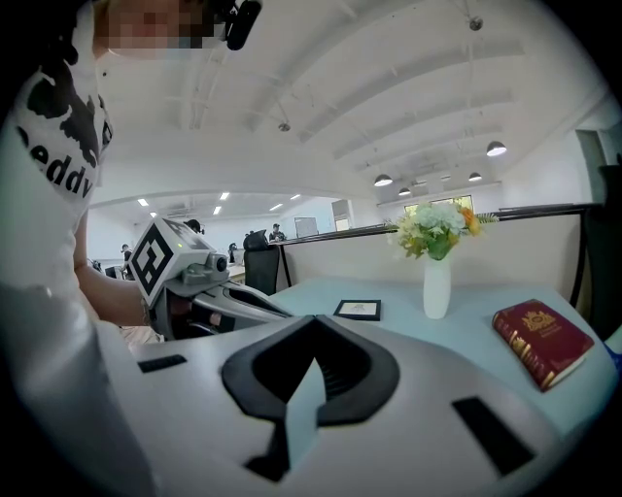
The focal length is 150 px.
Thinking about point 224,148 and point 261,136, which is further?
point 261,136

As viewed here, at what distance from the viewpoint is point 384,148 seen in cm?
374.2

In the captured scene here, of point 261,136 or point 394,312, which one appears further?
point 261,136

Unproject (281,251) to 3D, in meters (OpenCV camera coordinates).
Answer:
(-0.291, 0.064, 1.252)

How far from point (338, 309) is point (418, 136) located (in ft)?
16.731

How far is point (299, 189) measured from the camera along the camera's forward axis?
12.065 ft

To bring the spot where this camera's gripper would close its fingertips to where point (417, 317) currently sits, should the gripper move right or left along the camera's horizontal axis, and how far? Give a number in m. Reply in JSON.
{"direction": "right", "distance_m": 0.306}

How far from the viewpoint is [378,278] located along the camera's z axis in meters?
0.696

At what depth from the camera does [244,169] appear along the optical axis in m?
2.729

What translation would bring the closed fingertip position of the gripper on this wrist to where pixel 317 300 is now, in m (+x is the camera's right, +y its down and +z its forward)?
(0.017, 0.191, 0.509)

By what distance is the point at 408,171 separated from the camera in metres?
4.658

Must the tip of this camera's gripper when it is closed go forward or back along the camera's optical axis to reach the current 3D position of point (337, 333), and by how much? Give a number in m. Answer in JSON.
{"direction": "back", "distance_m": 0.030}

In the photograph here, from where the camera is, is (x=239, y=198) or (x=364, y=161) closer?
(x=364, y=161)

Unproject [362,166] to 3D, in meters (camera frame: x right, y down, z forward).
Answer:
(1.633, -2.717, 4.608)

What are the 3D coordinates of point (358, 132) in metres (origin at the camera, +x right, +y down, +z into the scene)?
(1.163, -3.029, 3.300)

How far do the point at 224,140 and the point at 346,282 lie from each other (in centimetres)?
348.7

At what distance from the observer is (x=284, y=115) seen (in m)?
2.380

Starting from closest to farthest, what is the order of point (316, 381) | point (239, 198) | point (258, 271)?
point (316, 381), point (258, 271), point (239, 198)

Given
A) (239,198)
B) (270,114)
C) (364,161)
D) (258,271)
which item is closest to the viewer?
(258,271)

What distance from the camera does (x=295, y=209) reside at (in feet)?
17.778

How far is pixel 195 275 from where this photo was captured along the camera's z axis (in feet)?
0.392

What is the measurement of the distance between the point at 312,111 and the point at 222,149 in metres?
2.060

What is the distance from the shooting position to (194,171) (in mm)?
2085

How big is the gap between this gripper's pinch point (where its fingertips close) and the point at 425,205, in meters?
0.314

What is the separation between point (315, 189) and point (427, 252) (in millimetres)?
3965

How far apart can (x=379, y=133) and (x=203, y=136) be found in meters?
4.193

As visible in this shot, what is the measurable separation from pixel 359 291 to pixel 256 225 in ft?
16.700
